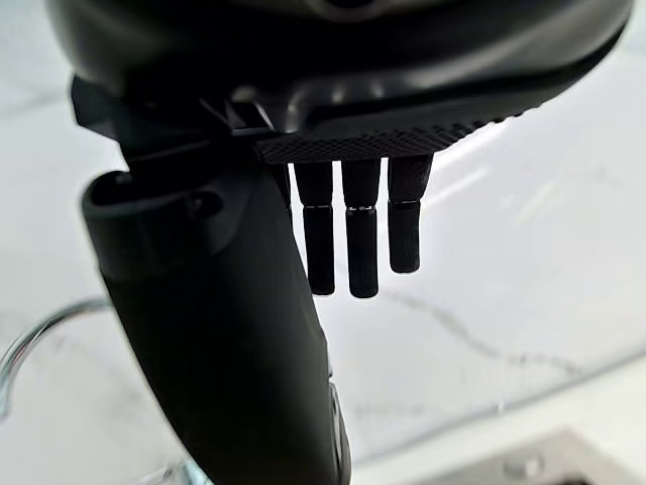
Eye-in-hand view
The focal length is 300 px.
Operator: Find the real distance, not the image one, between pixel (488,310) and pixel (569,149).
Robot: Roughly 23.2cm
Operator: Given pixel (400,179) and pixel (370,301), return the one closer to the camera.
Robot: Pixel (400,179)
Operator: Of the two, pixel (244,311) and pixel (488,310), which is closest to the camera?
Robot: Pixel (244,311)
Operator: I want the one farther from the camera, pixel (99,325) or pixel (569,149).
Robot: Pixel (99,325)
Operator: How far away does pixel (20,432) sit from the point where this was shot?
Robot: Roughly 49.4cm
